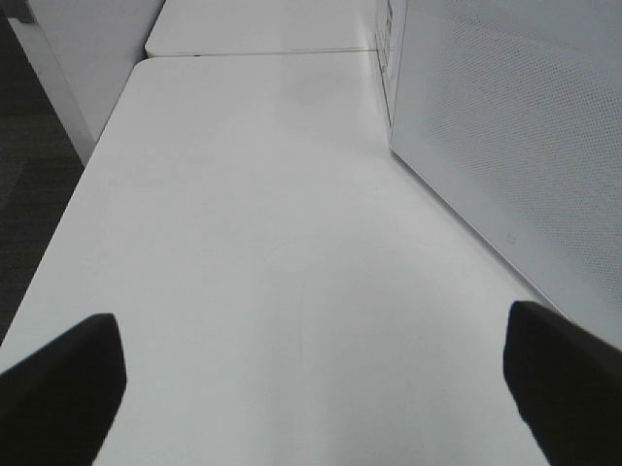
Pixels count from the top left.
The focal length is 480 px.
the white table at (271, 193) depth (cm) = 50.1
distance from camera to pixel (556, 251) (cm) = 36.3
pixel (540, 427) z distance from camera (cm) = 10.6
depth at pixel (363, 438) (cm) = 33.4
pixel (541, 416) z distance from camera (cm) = 10.5
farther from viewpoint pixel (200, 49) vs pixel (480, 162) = pixel (200, 49)
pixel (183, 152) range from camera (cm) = 55.3
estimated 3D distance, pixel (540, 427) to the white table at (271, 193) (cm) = 41.1
